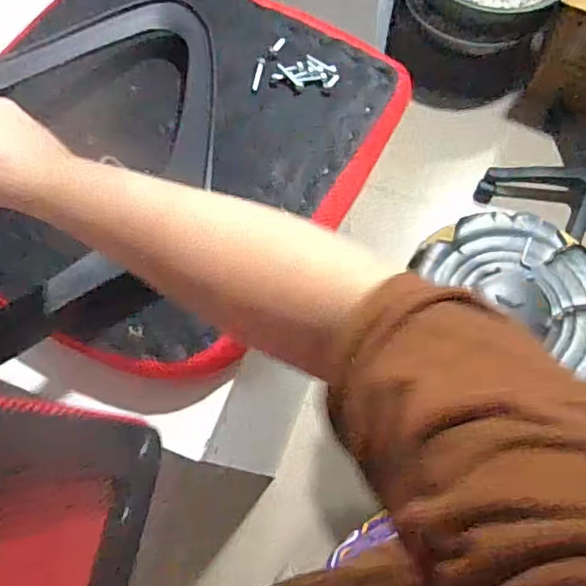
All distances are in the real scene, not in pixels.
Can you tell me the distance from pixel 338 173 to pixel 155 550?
0.983 m

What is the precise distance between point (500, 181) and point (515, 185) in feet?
0.124

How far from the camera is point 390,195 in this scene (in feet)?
4.856

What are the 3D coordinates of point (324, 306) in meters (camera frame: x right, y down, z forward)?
(0.016, 0.006, 0.283)

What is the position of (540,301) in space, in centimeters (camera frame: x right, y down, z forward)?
(34.9, 1.1, 79.2)

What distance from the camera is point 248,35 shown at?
0.652 metres

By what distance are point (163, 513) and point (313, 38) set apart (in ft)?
3.359

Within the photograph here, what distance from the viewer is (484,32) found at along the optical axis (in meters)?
1.304

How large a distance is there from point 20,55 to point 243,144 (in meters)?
0.250

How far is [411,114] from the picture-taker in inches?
57.66

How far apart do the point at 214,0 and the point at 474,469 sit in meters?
0.653

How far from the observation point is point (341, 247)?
31.6 cm

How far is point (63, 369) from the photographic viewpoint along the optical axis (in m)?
0.610

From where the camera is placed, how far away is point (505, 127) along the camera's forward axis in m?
1.466

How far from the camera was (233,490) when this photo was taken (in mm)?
1254

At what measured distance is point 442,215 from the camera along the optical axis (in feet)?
4.750

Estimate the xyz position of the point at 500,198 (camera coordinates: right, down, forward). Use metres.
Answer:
(0.534, -0.246, 1.431)

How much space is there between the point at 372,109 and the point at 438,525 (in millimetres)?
501
